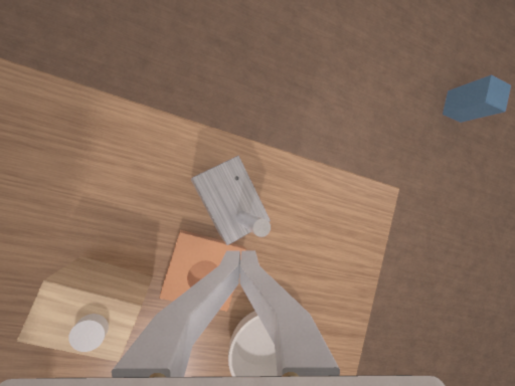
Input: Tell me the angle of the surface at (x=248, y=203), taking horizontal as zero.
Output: 0°
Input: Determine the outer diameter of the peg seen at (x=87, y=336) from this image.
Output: 2.5cm
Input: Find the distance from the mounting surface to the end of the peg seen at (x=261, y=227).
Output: 6.9cm
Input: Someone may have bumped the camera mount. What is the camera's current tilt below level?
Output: 75°
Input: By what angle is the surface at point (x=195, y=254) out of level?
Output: 0°
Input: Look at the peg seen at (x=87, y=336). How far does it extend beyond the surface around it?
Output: 1.1cm
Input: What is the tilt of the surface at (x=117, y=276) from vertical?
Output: 0°
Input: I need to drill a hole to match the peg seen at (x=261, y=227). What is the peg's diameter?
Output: 1.4cm
